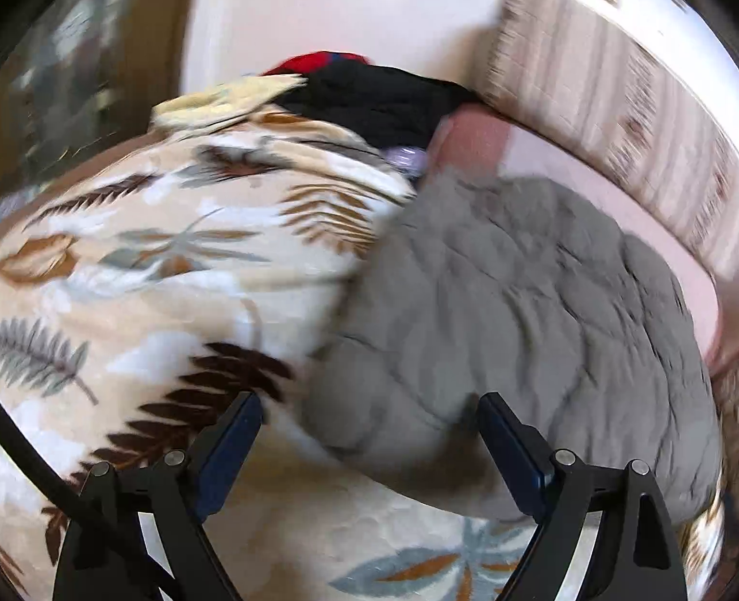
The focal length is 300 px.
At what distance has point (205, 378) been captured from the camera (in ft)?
0.542

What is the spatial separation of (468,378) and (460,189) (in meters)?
0.196

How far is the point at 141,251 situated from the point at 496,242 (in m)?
0.325

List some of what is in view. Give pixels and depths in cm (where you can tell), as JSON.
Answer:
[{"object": "white wall", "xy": [322, 26]}, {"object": "pink quilted seat cushion", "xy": [587, 184], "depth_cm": 37.2}, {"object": "pale yellow cloth", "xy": [222, 103], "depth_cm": 46.9}]

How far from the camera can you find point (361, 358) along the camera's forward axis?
5.07 inches

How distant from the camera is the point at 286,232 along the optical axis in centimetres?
31.1

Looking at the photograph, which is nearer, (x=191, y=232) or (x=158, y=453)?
(x=158, y=453)

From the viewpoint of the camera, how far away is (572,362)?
136mm

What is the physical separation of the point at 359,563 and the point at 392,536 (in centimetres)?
2.8

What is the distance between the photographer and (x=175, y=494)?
0.046m

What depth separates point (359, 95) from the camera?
488 millimetres

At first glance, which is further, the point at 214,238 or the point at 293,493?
the point at 214,238

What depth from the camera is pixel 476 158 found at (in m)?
0.414

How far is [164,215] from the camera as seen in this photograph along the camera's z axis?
28.2 cm

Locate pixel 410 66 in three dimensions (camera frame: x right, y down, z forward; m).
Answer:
(0.099, -0.571, 0.552)

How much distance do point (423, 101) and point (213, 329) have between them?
553mm

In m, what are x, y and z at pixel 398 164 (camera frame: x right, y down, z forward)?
(0.050, -0.236, 0.477)

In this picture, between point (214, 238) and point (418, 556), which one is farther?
point (214, 238)
